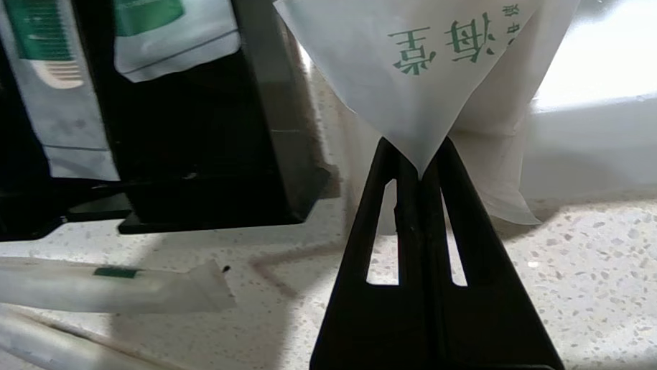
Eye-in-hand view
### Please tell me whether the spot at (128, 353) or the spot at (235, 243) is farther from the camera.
The farther one is the spot at (128, 353).

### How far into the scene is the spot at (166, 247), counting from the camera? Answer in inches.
The camera is 11.3 inches from the spot at (166, 247).

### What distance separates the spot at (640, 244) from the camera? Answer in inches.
The spot at (640, 244) sits about 8.2 inches away.

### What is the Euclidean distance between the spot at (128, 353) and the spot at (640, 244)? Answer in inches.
Best guess: 12.8 inches.

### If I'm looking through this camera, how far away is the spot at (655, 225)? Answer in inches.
Somewhere near 8.1 inches.

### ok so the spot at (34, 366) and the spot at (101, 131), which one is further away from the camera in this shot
It would be the spot at (34, 366).

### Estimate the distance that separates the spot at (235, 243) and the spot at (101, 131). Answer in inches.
Around 3.5 inches.

